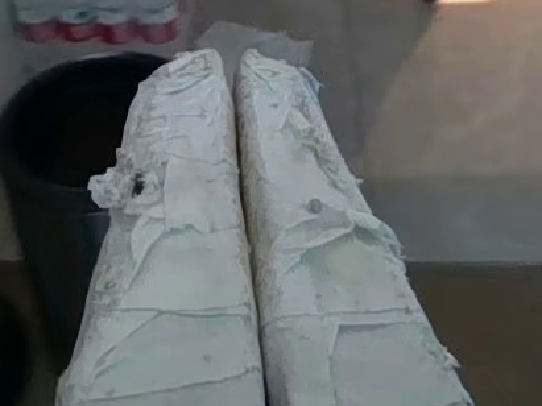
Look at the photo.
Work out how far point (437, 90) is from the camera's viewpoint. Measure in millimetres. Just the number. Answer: 1261
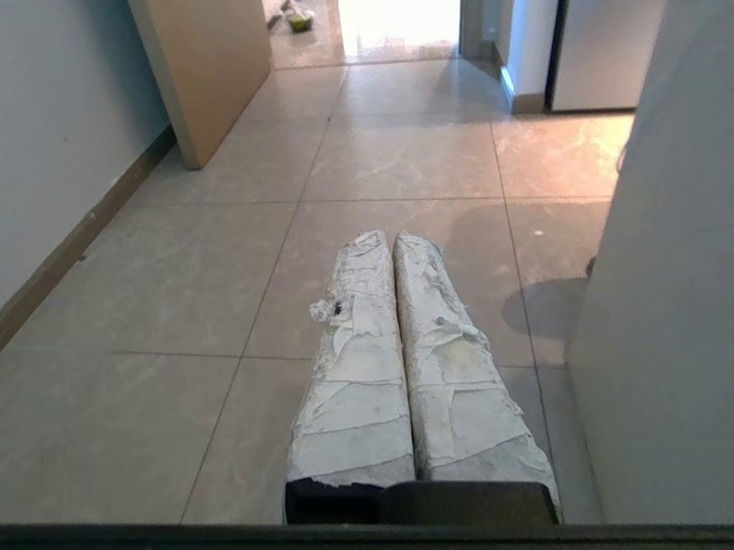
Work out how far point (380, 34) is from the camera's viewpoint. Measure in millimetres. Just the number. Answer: 2767
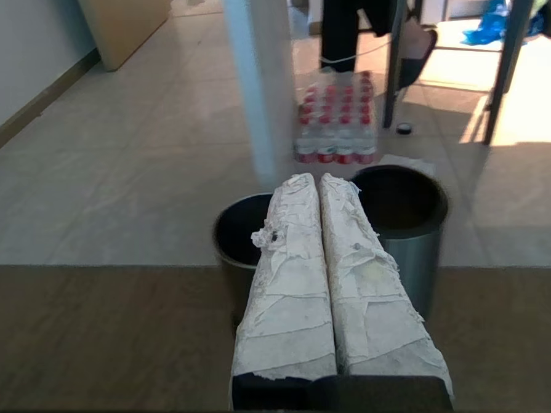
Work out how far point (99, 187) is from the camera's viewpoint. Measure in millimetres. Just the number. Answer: 1417
